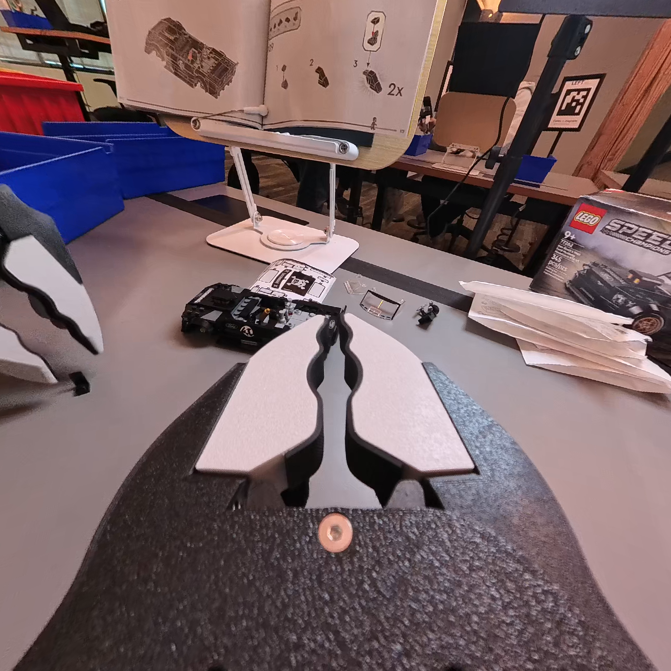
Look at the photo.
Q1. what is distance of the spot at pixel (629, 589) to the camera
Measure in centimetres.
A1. 16.6 cm

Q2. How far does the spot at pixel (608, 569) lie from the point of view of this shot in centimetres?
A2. 17.3 cm

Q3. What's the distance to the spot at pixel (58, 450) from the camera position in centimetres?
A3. 19.1 cm

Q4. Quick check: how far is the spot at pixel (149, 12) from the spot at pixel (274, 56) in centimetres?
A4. 15.1 cm

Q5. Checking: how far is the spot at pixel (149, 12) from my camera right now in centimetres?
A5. 31.2 cm

